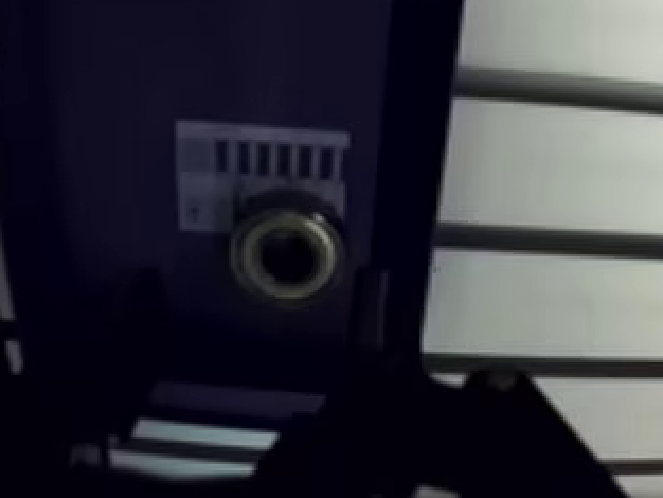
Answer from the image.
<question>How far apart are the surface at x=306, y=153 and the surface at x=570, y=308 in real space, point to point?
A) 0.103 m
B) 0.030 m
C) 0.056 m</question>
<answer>A)</answer>
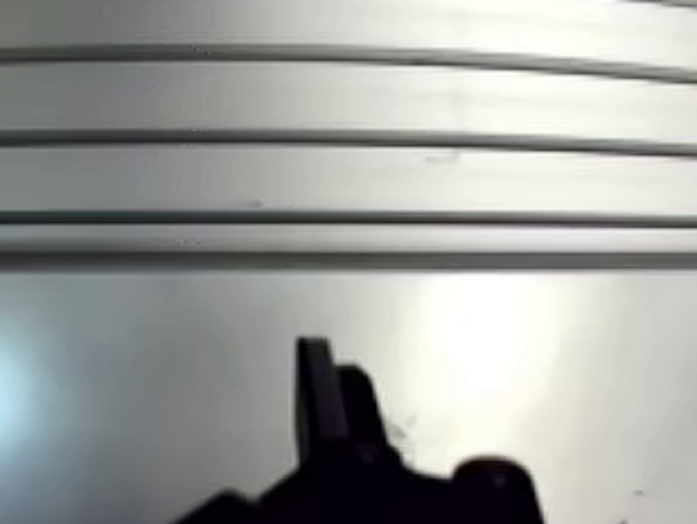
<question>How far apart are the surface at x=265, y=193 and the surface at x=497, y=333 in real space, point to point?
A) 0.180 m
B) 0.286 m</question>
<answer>A)</answer>
